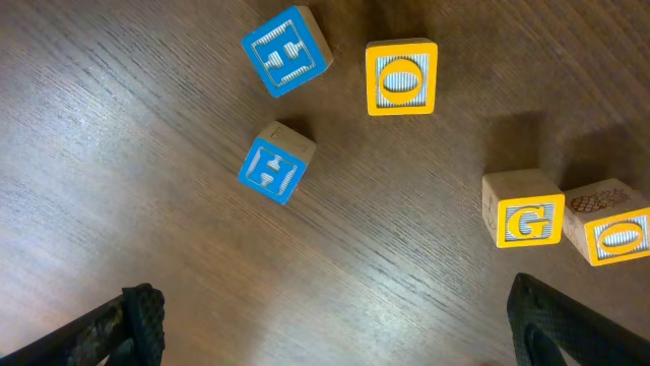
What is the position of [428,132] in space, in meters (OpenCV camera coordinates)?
(0.057, -0.028, 0.185)

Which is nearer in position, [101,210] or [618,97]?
[618,97]

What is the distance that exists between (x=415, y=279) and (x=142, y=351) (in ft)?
0.625

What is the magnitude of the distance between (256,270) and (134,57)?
0.164 meters

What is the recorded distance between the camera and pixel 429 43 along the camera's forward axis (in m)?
0.136

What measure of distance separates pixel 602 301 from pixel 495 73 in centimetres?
17.7

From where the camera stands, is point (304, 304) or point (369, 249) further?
point (304, 304)

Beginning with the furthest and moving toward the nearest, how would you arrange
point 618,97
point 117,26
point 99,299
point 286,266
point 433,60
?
1. point 99,299
2. point 286,266
3. point 117,26
4. point 618,97
5. point 433,60

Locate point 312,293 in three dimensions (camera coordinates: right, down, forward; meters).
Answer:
(-0.011, 0.085, 0.255)

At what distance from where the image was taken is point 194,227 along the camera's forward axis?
0.795 ft

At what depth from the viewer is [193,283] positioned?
270 millimetres

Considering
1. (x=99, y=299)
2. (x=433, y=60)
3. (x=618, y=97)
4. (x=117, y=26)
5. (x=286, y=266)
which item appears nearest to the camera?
(x=433, y=60)

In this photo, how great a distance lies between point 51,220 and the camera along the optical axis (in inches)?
10.28

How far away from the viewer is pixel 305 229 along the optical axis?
22.8 centimetres

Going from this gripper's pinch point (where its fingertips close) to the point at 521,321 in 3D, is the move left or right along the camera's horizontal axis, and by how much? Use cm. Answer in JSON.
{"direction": "right", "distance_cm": 4.9}

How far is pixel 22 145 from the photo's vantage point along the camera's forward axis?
23.1 cm

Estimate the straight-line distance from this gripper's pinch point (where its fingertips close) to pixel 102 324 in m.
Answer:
0.054

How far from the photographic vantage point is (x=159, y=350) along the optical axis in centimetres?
8.7

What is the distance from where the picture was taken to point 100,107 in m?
0.208

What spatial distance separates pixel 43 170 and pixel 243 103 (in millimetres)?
169

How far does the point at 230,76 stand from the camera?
7.35 inches

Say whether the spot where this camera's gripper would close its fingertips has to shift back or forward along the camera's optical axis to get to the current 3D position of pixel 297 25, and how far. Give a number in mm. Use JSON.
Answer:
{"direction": "forward", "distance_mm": 45}

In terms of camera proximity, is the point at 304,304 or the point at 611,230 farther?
the point at 304,304

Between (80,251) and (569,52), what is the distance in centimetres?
36.3

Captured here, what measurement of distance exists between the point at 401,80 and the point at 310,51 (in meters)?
0.042

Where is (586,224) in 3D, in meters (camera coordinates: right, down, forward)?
(0.130, 0.020, 0.163)

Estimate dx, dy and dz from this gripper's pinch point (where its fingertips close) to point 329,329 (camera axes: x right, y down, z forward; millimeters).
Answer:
(4, 87, 177)
